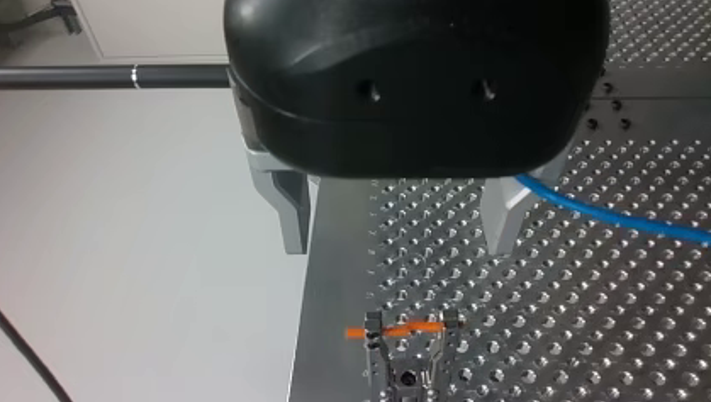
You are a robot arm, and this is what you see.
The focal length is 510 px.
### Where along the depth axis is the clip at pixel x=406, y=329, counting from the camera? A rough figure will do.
18 cm

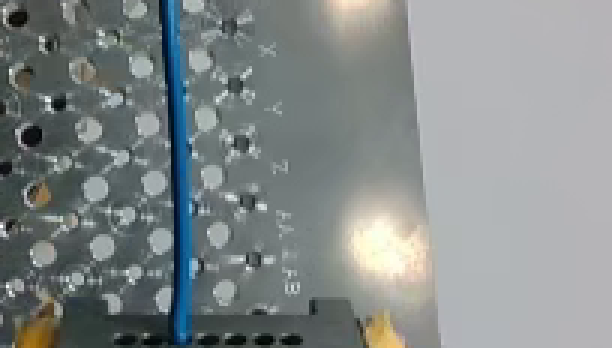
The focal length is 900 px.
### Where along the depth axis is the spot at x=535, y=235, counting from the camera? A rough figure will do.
35 cm

